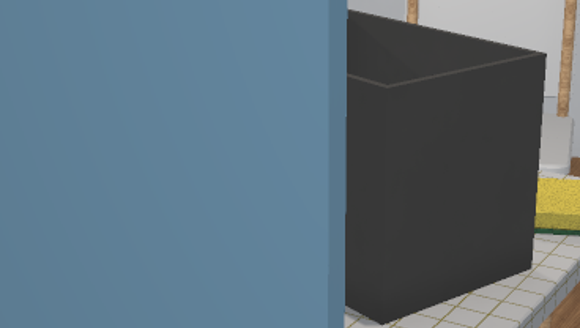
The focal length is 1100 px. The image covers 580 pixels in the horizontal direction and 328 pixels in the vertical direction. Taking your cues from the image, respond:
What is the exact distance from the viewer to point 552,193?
1233 mm

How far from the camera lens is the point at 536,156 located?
1.06 meters

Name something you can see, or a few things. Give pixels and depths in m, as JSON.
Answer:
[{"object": "sponge", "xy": [561, 207], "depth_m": 1.191}]

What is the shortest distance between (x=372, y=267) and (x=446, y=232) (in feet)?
0.27

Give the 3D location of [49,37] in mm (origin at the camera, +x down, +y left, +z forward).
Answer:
(-81, 153, 702)

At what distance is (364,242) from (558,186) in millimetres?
360

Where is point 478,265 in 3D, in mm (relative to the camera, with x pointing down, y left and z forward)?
(97, -180, 1051)

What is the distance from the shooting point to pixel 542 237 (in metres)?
1.18

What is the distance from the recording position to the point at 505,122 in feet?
3.35

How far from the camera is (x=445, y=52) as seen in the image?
113.1cm

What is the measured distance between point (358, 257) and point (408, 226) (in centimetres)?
5.6

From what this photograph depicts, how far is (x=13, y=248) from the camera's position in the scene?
2.557 ft

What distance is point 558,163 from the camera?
239.2 centimetres

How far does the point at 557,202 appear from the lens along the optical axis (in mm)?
1204

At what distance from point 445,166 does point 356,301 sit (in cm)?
14.9
